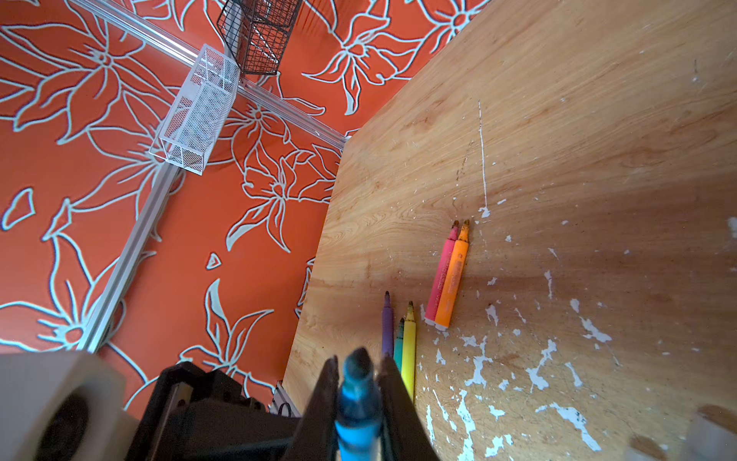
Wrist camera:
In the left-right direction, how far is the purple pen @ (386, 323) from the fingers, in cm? About 4.2 cm right.
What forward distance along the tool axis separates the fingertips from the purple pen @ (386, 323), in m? Roughly 0.211 m ahead of the tips.
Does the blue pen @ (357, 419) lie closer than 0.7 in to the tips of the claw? No
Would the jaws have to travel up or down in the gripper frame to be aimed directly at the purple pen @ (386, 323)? Shift down.
